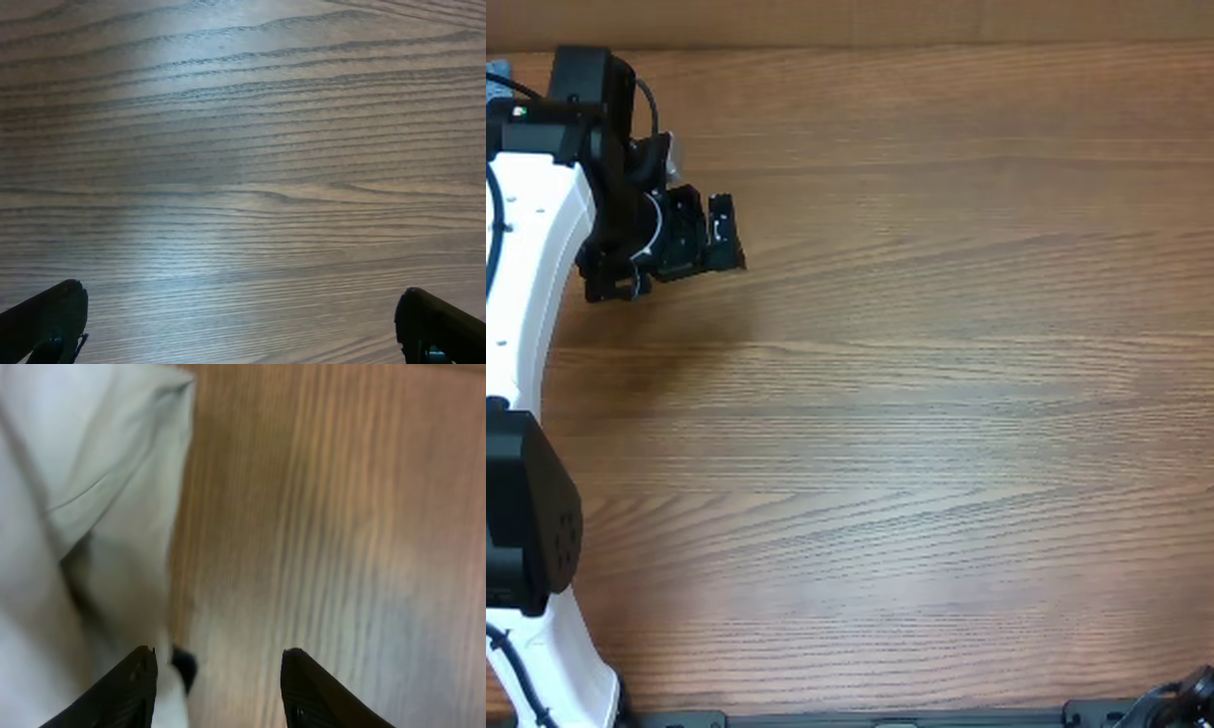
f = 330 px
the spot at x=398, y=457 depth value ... 25.1 cm
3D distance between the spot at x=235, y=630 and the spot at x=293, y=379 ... 18.1 cm
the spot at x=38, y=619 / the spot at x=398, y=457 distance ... 27.1 cm
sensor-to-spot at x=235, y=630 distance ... 23.0 cm
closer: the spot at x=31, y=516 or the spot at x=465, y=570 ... The spot at x=31, y=516
